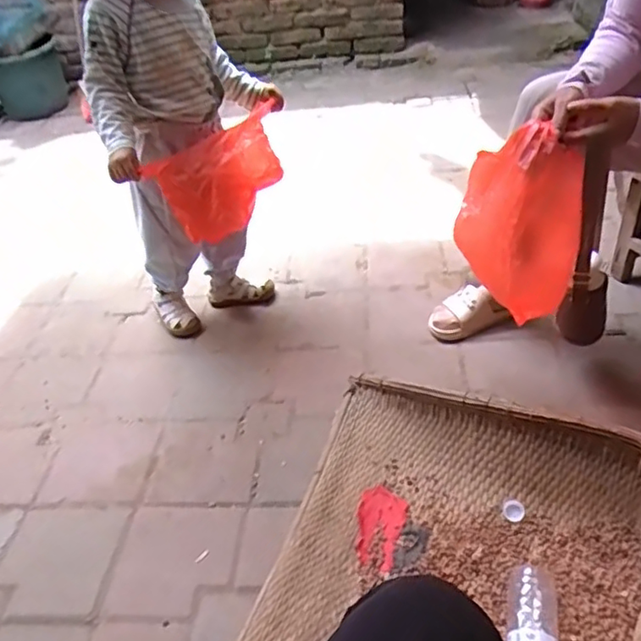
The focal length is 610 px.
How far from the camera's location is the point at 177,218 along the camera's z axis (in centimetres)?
127.8

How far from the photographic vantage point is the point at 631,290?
148.1cm

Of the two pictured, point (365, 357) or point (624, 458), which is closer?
point (624, 458)

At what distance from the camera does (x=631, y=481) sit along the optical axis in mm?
919

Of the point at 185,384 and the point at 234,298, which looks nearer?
the point at 185,384

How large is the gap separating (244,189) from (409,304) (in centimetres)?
48.9

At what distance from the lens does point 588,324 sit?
1.128 m

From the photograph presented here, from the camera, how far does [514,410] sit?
97.4 cm

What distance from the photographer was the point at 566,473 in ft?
3.153

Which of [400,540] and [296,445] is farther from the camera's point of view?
[296,445]

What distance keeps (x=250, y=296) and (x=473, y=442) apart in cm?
74.0

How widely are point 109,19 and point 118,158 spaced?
9.71 inches

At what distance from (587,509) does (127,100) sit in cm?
110.9

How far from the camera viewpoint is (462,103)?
2545 millimetres

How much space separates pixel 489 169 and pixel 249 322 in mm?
736

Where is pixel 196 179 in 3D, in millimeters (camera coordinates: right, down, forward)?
(-249, -283, 1229)

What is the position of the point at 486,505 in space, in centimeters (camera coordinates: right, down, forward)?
(27.2, 30.3, 98.7)

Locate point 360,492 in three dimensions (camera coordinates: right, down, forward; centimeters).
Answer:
(6.8, 29.3, 103.2)

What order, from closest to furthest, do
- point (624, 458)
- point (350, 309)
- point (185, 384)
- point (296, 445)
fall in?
point (624, 458), point (296, 445), point (185, 384), point (350, 309)

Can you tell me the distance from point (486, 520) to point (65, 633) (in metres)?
0.672

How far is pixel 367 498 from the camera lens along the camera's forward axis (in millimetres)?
1023

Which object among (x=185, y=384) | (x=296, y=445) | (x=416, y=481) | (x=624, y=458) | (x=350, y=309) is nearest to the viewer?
(x=624, y=458)

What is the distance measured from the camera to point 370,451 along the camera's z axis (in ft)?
3.573
